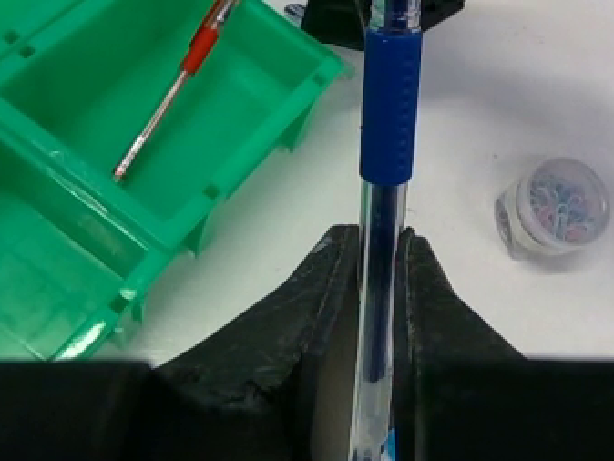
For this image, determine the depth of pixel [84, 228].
Pixel [84, 228] appears at a camera distance of 14.8 in.
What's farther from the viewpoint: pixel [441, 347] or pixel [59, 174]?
Of pixel [441, 347] and pixel [59, 174], the one with the larger depth is pixel [59, 174].
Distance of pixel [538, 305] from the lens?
Looking through the camera, pixel [538, 305] is about 17.7 in away.
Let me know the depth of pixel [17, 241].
Pixel [17, 241] sits 15.7 in from the camera.
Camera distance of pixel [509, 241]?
The depth at pixel [509, 241] is 18.1 in.
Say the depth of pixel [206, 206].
As far as I can tell, pixel [206, 206] is 13.5 in from the camera.
